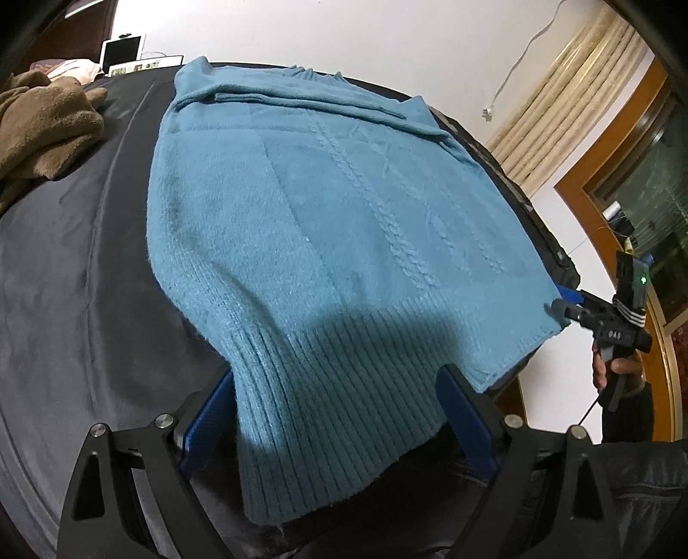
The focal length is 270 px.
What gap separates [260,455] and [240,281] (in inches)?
3.33

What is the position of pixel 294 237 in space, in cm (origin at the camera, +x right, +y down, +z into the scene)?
(-2.7, -3.4, 16.3)

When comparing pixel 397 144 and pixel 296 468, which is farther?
pixel 397 144

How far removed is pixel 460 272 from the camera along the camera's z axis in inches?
8.28

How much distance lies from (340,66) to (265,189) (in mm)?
997

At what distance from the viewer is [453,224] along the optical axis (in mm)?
248

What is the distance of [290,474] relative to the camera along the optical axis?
3.46 inches

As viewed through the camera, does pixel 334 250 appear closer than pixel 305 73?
Yes

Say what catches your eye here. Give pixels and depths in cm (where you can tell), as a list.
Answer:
- teal knit sweater [327,224]: 18.0 cm
- dark-covered bed [73,275]
- brown garment [43,125]

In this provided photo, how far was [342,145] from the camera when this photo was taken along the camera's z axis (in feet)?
0.833

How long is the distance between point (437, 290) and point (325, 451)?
0.137 m

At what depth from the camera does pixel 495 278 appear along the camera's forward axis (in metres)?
0.230

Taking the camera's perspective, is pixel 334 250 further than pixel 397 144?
No

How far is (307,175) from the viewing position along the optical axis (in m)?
0.202

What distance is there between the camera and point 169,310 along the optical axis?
11.6 cm

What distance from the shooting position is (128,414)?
83 mm

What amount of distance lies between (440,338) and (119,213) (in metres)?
0.234

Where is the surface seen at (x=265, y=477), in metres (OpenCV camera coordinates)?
(-0.029, 0.075, 0.084)
